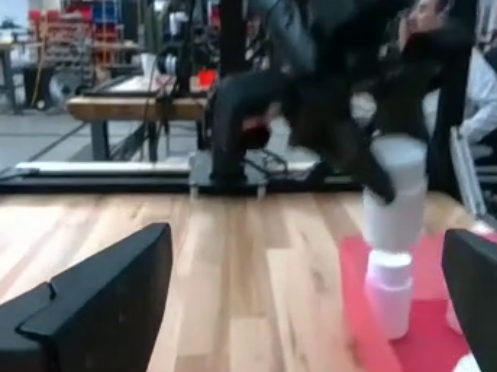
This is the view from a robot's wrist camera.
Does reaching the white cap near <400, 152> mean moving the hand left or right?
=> right
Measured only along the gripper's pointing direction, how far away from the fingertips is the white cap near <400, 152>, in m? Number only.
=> 0.19
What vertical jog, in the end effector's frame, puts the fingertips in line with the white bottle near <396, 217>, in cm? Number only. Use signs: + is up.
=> -8
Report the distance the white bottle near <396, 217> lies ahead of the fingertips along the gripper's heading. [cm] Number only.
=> 18
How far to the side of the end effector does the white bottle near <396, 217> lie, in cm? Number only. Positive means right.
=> 7
